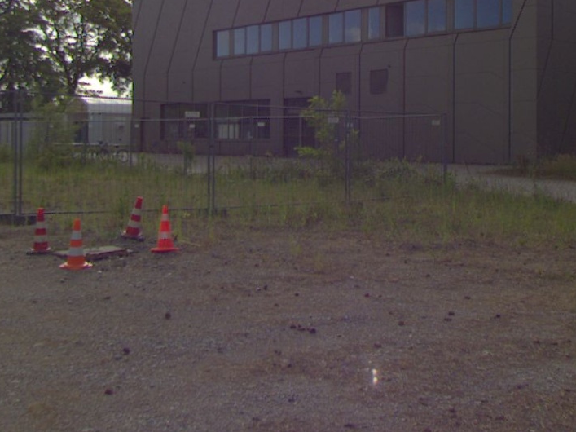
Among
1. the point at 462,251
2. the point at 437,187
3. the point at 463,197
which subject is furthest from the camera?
the point at 437,187

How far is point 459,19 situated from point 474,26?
154 centimetres

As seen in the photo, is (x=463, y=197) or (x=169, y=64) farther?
(x=169, y=64)

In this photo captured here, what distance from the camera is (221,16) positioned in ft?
150

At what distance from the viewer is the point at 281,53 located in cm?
4189

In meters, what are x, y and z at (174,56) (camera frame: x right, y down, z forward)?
(-6.97, -9.46, 49.10)

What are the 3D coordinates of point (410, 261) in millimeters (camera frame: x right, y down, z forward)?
(1406, 487, 9484)

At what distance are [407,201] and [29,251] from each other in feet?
27.5

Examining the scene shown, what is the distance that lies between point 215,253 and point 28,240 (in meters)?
2.41

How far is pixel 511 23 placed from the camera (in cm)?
3186

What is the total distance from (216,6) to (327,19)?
8.94 m

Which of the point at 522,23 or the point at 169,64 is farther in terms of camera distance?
the point at 169,64

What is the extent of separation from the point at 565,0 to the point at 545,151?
847 centimetres

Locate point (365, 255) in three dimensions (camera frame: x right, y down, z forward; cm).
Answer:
(91, 44, 971)

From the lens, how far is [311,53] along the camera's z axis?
4033 cm

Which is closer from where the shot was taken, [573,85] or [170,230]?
[170,230]

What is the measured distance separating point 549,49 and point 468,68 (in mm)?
3367

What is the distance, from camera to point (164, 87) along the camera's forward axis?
165 ft

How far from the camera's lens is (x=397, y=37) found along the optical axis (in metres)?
36.2

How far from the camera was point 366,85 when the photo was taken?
37.8 meters

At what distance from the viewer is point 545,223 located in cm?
1318

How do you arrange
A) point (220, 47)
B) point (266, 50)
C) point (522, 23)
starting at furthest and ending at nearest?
point (220, 47) > point (266, 50) > point (522, 23)

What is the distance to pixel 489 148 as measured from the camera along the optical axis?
109 feet
